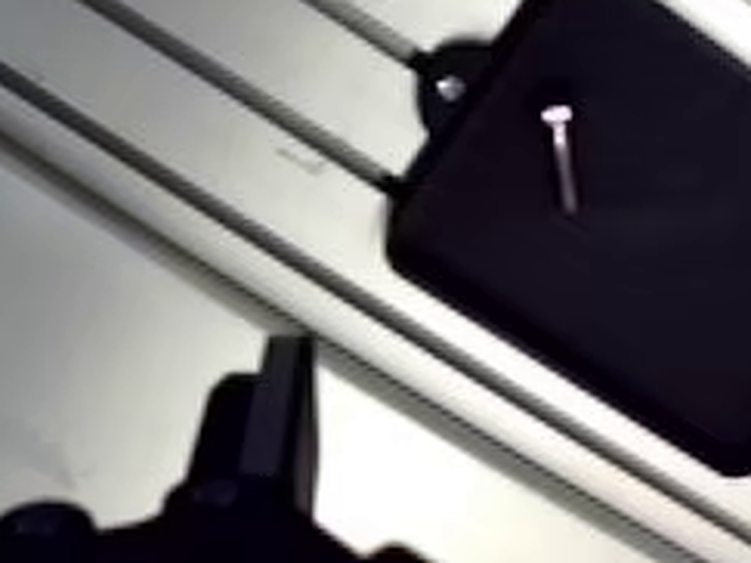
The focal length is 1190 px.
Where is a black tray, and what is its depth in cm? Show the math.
Position in the image: (734, 292)
Edges: (549, 366), (740, 59)
Size in pixels = sqrt((740 - 549)**2 + (366 - 59)**2) = 362 px
Physical size ~ 15.2 cm
Distance from the camera = focal length * physical size / size in pixels = 1190 * 15.2 / 362 = 50.0 cm
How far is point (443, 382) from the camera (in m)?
0.519
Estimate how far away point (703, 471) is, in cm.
52.7
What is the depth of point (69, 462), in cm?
52.7
